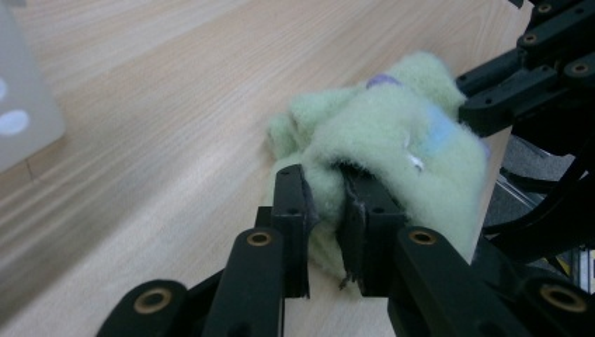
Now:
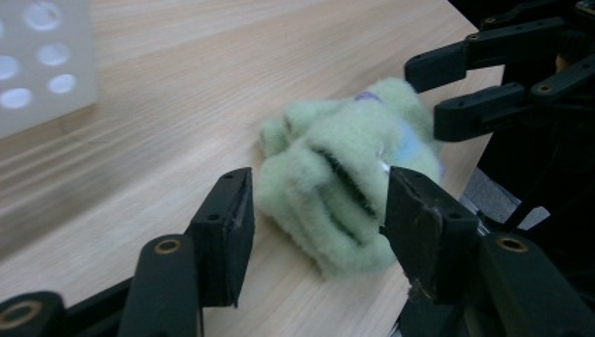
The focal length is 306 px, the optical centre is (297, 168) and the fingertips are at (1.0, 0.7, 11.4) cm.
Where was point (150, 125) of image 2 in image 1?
[133, 150]
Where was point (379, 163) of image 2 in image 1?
[408, 157]
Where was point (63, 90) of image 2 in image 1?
[15, 130]
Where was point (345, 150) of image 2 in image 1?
[365, 149]
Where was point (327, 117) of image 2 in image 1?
[332, 115]
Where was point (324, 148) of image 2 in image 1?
[338, 156]
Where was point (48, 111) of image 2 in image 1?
[6, 157]
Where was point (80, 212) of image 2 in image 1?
[67, 269]
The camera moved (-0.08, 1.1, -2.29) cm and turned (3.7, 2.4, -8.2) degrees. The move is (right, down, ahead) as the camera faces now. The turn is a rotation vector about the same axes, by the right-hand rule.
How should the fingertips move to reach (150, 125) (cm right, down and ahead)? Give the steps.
Same point in image 1: (133, 150)
Lens distortion: small
Corrected for the turn = (133, 150) rotated by (-3.7, -2.4, 8.2) degrees = (120, 145)
Shift in x = 120 - 150 = -30 px
Pixels from centre = 120 - 297 = -177 px
Depth = (focal length * move right - pixels from centre * move ahead) / shift = (306 * (-0.08) - (-177) * (-2.29)) / (-30) = (-24.48 - 405.33) / (-30) = -429.81 / (-30) = 14.3 cm
Right of the camera = (x - centre x) * depth / focal length = (150 - 297) * 14.3 / 306 = -6.9 cm
Down from the camera = (y - centre y) * depth / focal length = (125 - 168) * 14.3 / 306 = -2.0 cm
Offset = (right, down, depth) - fingertips = (-6.9, -2.0, 14.3) - (1.0, 0.7, 11.4) = (-7.9, -2.7, 2.9) cm
Between the fingers? no
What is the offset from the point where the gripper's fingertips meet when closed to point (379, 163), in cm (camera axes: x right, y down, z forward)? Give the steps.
Same point in image 1: (408, 157)
Lens distortion: small
Corrected for the turn = (408, 157) rotated by (-3.7, -2.4, 8.2) degrees = (393, 192)
Shift in y = 192 - 163 = 29 px
Pixels from centre = 192 - 168 = 24 px
Depth = (focal length * move down - pixels from centre * move ahead) / shift = (306 * 1.1 - 24 * (-2.29)) / 29 = (336.6 - (-54.96)) / 29 = 391.56 / 29 = 13.5 cm
Right of the camera = (x - centre x) * depth / focal length = (379 - 297) * 13.5 / 306 = 3.6 cm
Down from the camera = (y - centre y) * depth / focal length = (163 - 168) * 13.5 / 306 = -0.2 cm
Offset = (right, down, depth) - fingertips = (3.6, -0.2, 13.5) - (1.0, 0.7, 11.4) = (2.6, -0.9, 2.1) cm
Between the fingers? no
